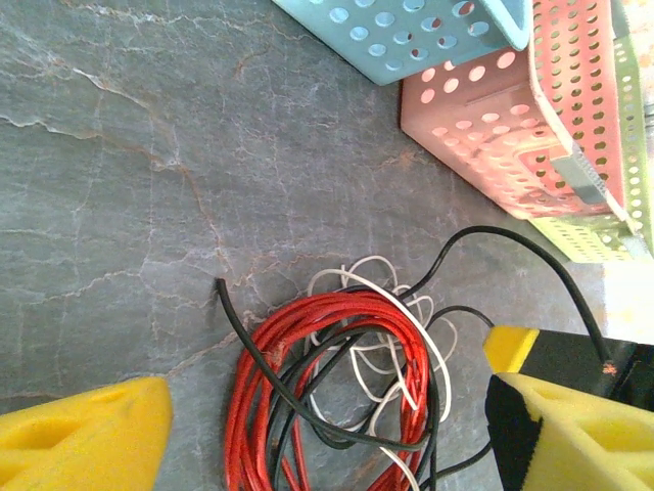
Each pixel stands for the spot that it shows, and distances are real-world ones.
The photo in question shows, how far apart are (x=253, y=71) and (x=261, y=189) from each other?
0.053m

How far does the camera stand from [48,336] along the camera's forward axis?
114 millimetres

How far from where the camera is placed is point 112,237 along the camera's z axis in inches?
5.09

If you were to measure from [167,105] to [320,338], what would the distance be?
0.114 meters

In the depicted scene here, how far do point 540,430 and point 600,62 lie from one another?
41.2cm

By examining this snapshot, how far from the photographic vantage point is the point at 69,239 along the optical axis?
0.395ft

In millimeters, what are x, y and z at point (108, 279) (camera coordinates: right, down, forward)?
(-68, 11, 127)

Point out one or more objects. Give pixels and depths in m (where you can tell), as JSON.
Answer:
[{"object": "grey table", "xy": [133, 184], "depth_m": 0.135}, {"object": "blue basket", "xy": [409, 31], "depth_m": 0.188}, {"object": "cables", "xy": [332, 394]}, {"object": "pink basket", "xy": [491, 113], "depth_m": 0.215}]

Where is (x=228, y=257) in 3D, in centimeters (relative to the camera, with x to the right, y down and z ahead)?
(-3.7, 0.4, 15.9)

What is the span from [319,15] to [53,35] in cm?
11.4

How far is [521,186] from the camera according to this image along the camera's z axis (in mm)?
296

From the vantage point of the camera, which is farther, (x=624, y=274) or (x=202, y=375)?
(x=624, y=274)

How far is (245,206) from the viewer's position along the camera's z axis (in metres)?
0.167

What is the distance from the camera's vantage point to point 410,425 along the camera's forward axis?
205 millimetres

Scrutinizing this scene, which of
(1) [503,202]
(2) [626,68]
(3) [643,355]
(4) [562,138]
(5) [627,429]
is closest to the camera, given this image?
(5) [627,429]

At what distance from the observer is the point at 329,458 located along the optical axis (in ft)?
0.609

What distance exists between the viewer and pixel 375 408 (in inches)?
8.29
